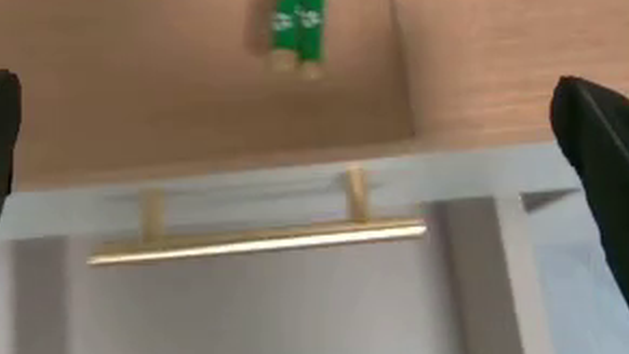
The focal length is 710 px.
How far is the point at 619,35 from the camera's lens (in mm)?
215

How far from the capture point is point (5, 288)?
43.2cm

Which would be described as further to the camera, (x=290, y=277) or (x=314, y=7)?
(x=290, y=277)

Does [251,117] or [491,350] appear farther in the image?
[491,350]

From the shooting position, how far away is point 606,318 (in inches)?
37.91

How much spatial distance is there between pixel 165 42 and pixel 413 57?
7.3cm

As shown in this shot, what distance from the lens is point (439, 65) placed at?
0.690ft

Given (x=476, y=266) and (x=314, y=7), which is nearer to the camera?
(x=314, y=7)

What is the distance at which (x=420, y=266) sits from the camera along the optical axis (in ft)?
1.972

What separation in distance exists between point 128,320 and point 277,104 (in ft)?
1.372

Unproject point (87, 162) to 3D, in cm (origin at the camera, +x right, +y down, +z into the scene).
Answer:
(-6.5, -0.4, 19.9)

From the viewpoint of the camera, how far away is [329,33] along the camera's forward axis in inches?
8.22

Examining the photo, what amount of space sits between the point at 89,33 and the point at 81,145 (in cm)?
3.4

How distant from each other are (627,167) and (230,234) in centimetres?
23.0

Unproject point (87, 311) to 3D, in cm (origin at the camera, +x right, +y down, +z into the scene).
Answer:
(-18.5, 11.0, 57.0)

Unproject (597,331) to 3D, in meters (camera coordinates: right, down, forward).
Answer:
(0.355, 0.193, 0.959)

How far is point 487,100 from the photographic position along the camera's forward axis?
0.210 metres

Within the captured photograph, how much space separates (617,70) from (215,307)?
42.8cm

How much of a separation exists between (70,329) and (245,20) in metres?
0.430

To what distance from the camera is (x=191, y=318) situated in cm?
57.9

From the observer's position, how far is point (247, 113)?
204 millimetres
